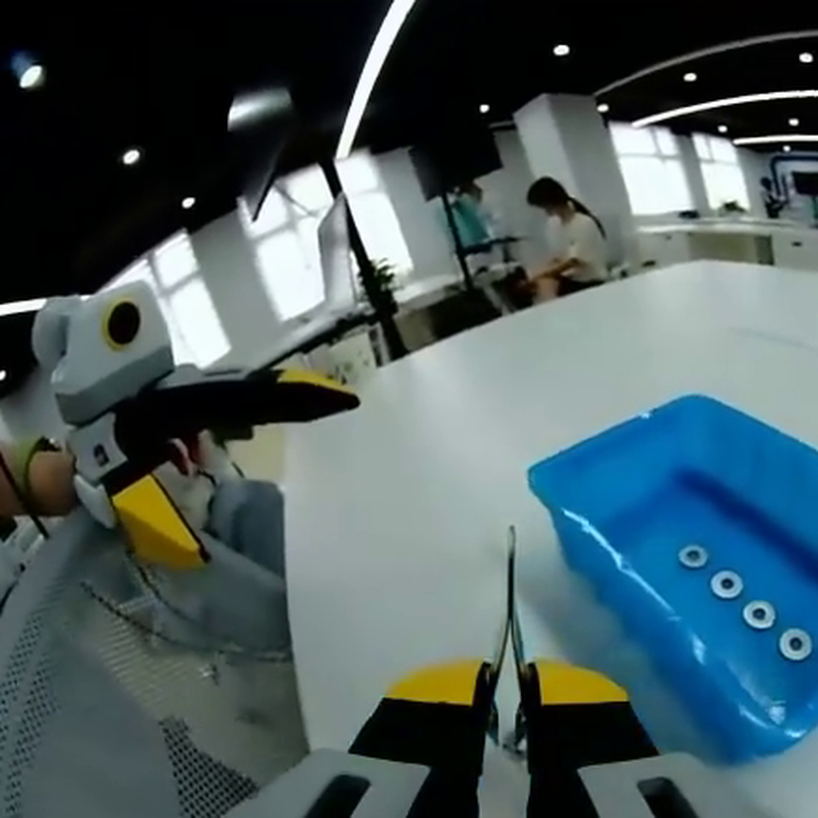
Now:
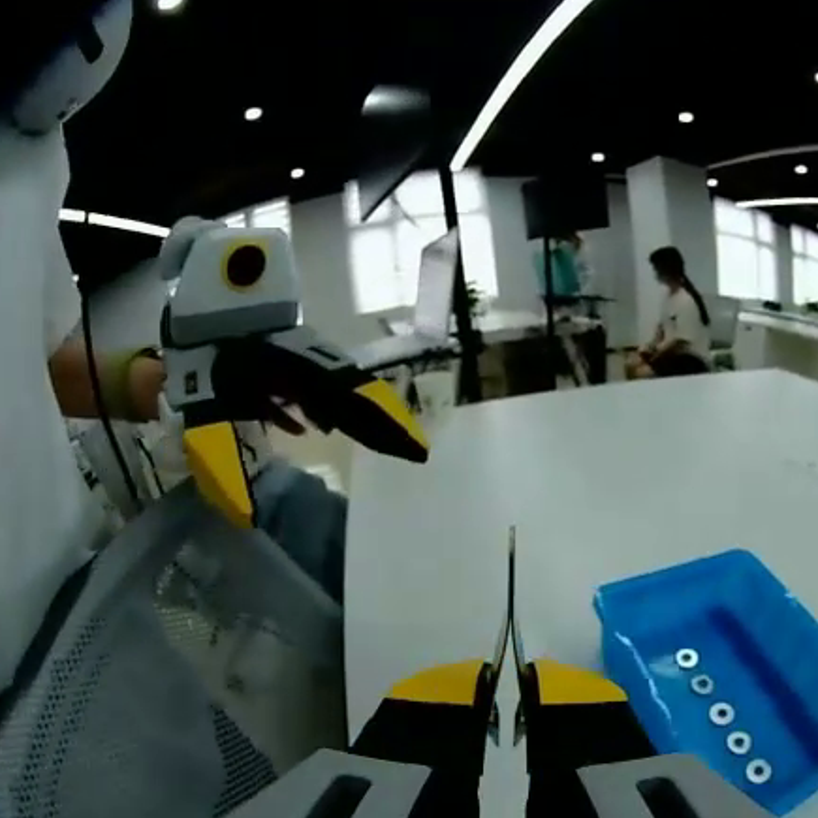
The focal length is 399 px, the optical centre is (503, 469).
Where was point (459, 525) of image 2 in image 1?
[393, 466]
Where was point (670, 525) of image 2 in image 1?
[615, 408]
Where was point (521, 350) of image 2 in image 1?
[445, 312]
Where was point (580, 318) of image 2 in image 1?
[496, 265]
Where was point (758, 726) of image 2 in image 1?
[778, 591]
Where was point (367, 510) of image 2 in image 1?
[304, 483]
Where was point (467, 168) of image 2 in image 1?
[354, 152]
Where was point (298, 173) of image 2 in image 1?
[189, 203]
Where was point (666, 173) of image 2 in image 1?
[555, 109]
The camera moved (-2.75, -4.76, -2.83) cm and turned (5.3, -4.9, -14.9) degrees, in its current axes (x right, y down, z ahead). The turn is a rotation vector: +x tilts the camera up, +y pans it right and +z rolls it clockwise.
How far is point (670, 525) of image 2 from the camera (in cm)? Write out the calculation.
Same point in image 1: (615, 408)
Lens distortion: too large to triangulate
Depth by eye ≈ 36.2 cm
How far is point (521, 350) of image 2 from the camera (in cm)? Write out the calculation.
Same point in image 1: (445, 312)
Lens distortion: too large to triangulate
Depth by eye ≈ 262.1 cm
